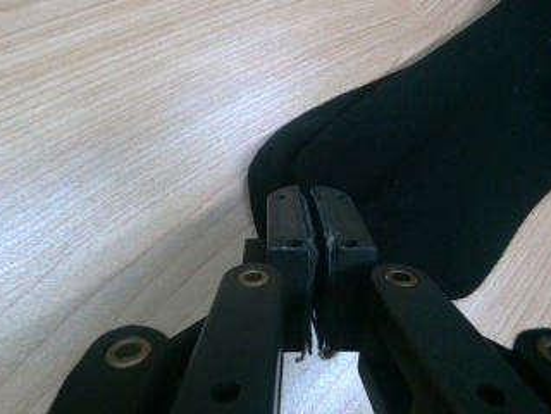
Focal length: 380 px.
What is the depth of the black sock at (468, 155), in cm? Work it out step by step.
Real span ≈ 8.5 cm
Edges: (417, 64), (512, 234)
Apparent span = √((512 − 417)² + (234 − 64)²) = 195 px
Distance = focal length × real span / apparent span = 380 × 8.5 / 195 = 16.6 cm
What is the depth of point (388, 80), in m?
0.16
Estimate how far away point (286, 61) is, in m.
0.16
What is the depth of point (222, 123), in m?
0.14
